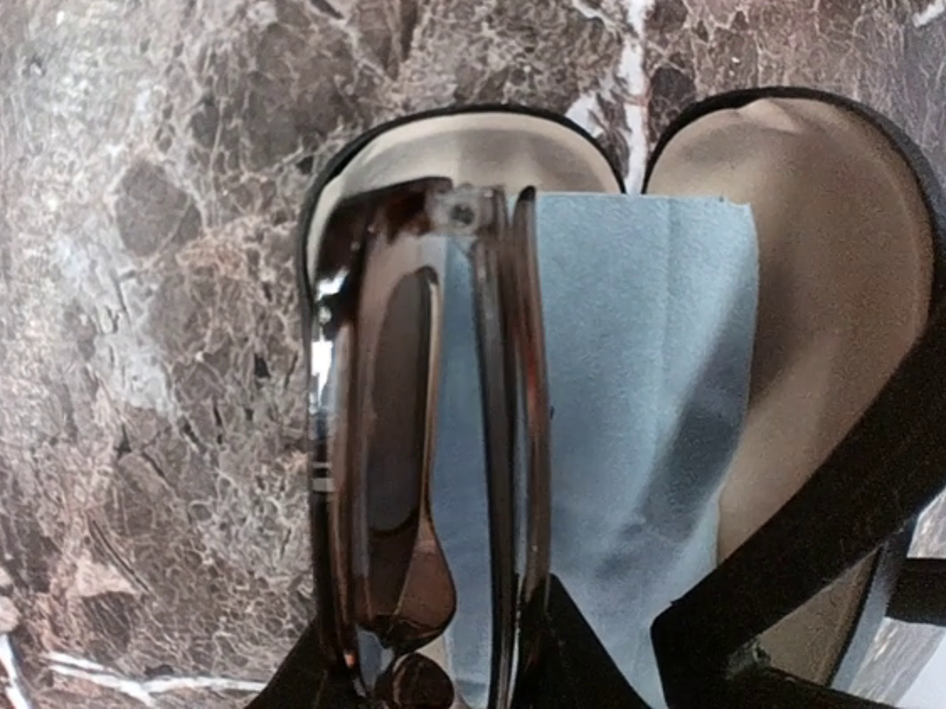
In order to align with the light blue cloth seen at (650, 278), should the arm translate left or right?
Pretty sure it's right.
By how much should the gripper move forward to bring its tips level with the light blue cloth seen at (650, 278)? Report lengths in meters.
Still 0.021 m.
